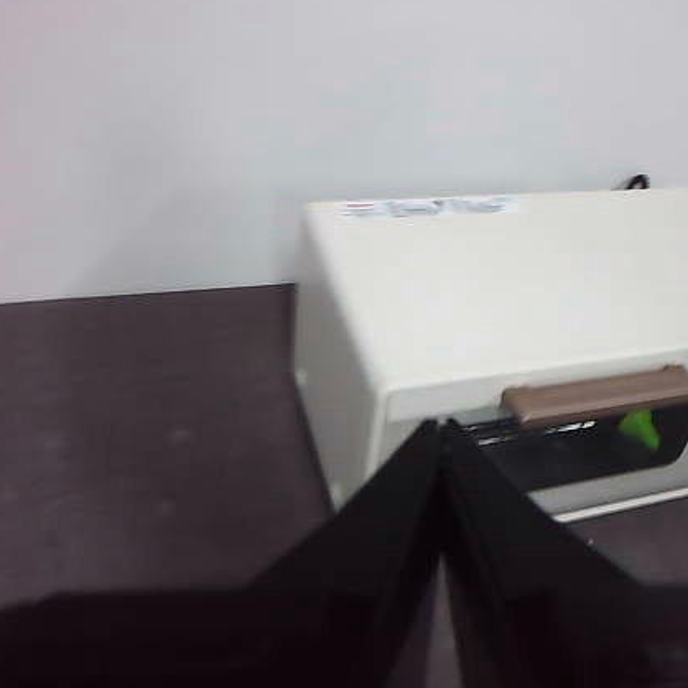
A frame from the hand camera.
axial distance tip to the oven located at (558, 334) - 34 centimeters
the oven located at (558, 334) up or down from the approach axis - down
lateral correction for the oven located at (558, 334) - right
